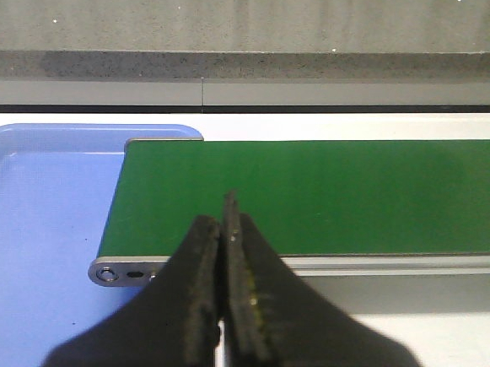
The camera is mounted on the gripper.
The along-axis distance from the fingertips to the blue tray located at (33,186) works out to 12.6 in.
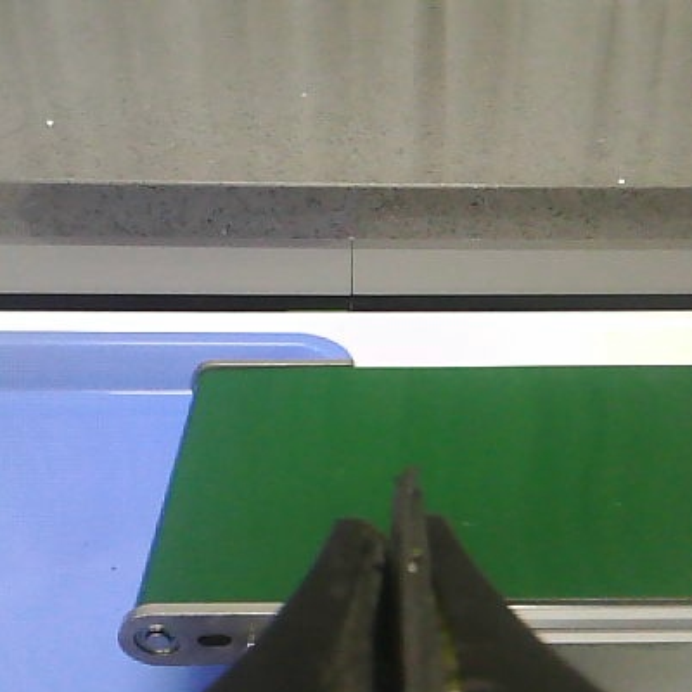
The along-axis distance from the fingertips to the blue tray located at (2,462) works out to 12.5 in.
